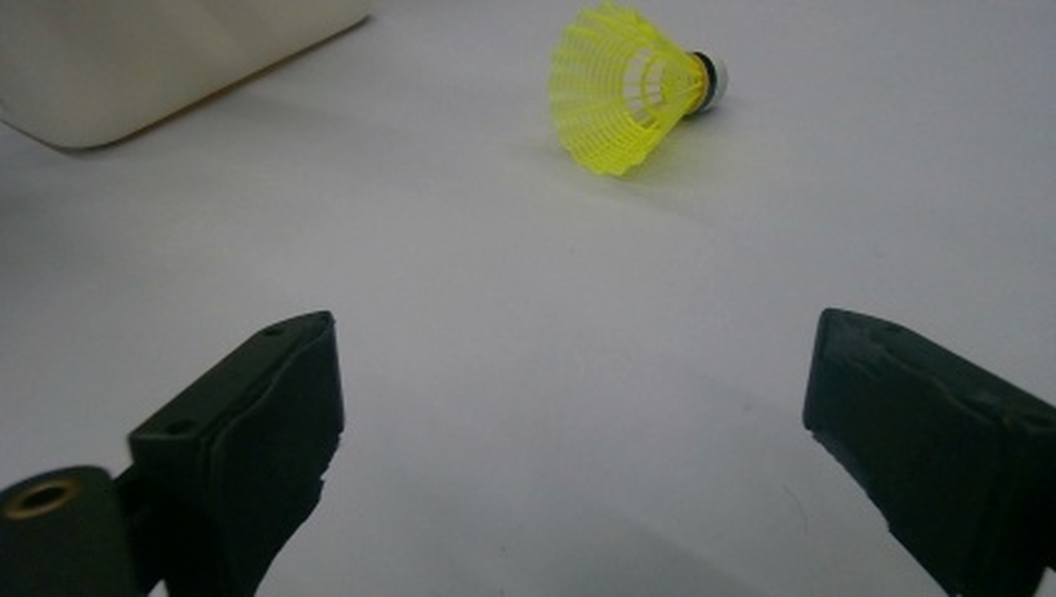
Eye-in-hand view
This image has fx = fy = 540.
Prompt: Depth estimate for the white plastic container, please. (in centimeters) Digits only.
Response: 27.3

